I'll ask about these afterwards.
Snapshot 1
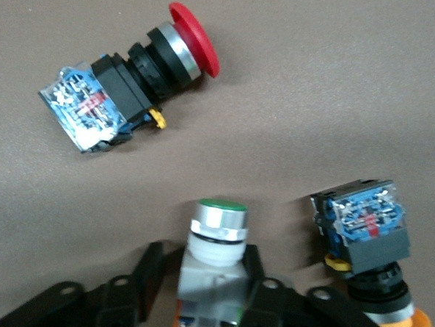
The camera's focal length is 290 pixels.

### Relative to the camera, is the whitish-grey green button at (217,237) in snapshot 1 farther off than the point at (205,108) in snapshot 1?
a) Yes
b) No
b) No

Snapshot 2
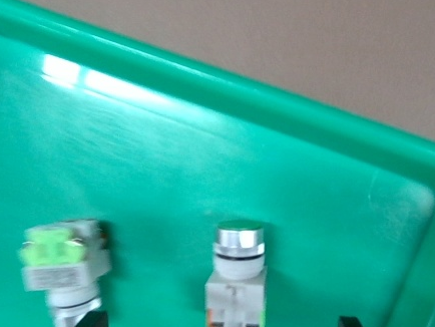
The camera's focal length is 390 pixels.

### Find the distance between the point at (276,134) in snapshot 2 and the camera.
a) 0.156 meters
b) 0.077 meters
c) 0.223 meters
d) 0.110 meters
c) 0.223 meters

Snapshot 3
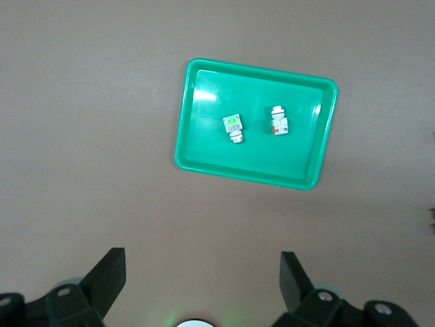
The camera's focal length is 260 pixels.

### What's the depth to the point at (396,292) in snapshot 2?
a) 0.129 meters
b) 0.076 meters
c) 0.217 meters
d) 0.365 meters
c) 0.217 meters

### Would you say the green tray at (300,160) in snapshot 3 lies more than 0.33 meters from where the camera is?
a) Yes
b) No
a) Yes

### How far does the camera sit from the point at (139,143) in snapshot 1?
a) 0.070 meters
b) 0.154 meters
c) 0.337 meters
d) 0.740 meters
b) 0.154 meters

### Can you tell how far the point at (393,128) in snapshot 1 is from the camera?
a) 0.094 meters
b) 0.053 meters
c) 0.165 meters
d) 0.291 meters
c) 0.165 meters

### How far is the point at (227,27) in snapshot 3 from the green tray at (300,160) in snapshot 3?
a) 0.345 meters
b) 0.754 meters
a) 0.345 meters

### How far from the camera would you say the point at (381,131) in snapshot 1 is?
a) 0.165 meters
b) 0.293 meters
a) 0.165 meters

